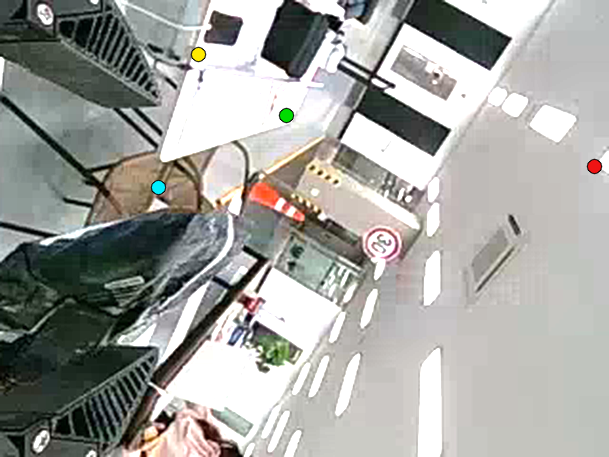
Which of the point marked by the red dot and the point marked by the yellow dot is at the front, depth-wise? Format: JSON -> {"result": "point marked by the yellow dot"}
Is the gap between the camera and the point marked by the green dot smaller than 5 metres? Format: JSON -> {"result": true}
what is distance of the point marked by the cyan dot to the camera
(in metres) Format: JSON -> {"result_m": 1.91}
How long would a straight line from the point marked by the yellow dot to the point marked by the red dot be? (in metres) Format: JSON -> {"result_m": 3.19}
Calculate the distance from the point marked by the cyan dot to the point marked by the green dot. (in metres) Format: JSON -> {"result_m": 0.70}
